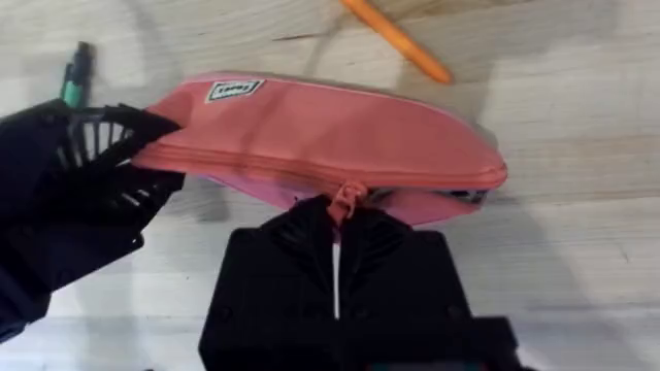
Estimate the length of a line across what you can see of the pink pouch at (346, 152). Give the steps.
Actual size ≈ 19.1 cm
Opposite edges: (181, 126), (505, 177)
Size in the image = √((505 − 181)² + (177 − 126)²) = 328 px
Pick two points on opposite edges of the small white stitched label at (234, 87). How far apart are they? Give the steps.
Actual size ≈ 3.5 cm
Opposite edges: (210, 92), (263, 82)
Size in the image = √((263 − 210)² + (92 − 82)²) = 54 px
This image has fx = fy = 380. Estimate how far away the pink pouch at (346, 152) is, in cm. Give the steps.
Distance = focal length × actual size ÷ size in the image = 380 × 19.1 ÷ 328 = 22.1 cm
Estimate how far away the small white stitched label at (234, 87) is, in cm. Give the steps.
Distance = focal length × actual size ÷ size in the image = 380 × 3.5 ÷ 54 = 24.6 cm
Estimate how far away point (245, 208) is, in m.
0.311
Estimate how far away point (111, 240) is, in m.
0.203
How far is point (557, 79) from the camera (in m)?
0.248
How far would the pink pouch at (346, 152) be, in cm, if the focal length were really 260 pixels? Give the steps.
Distance = focal length × actual size ÷ size in the image = 260 × 19.1 ÷ 328 = 15.1 cm
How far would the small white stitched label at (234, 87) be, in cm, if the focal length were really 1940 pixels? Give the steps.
Distance = focal length × actual size ÷ size in the image = 1940 × 3.5 ÷ 54 = 125.7 cm
